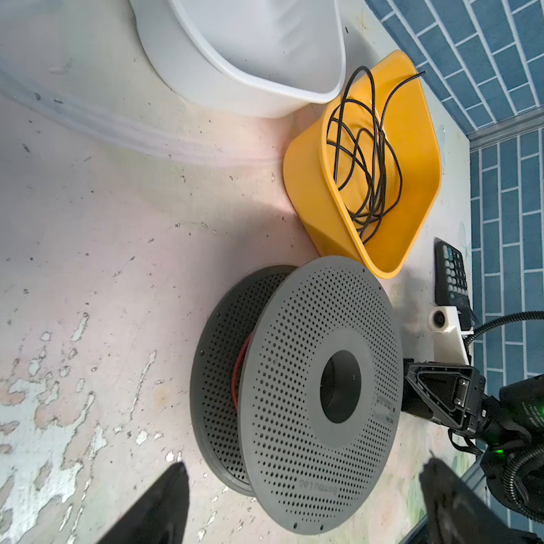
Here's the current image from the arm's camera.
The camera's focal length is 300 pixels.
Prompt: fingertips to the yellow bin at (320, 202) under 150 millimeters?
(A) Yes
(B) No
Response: (B)

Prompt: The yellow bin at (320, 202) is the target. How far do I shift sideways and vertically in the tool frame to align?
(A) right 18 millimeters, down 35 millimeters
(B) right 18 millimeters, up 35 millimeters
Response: (B)

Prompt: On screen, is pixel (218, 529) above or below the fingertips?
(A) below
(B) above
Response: (A)

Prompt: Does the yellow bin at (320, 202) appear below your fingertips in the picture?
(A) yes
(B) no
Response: (B)

